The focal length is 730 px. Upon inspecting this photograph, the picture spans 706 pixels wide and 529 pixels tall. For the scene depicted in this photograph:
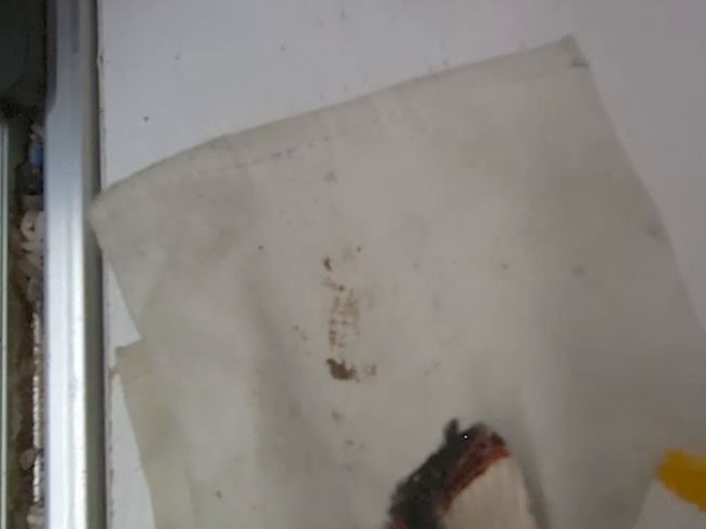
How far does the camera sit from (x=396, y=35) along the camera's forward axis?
20.1 centimetres

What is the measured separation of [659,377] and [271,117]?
113mm

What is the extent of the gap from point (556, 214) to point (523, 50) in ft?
0.156

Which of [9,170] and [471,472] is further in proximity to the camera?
[9,170]

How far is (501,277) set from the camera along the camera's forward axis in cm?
17.2

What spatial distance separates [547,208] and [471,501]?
0.070 meters

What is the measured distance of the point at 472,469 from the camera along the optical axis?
6.02 inches

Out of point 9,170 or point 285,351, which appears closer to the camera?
point 285,351

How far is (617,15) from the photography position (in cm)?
20.6

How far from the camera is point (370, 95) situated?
0.189 m

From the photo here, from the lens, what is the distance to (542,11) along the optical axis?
8.07 inches

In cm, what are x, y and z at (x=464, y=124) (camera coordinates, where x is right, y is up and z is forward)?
(2.9, 3.1, 18.4)

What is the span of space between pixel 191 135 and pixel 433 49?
0.217ft

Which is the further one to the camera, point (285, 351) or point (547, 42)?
point (547, 42)

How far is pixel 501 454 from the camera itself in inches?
6.05

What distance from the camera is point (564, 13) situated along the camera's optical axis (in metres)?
0.205

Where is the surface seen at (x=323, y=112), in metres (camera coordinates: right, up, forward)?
(-0.005, 0.033, 0.184)

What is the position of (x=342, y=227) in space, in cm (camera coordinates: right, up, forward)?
(-0.1, 0.7, 17.5)

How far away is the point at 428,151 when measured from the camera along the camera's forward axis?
0.589 feet

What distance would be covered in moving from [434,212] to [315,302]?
35 millimetres

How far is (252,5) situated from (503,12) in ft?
0.218
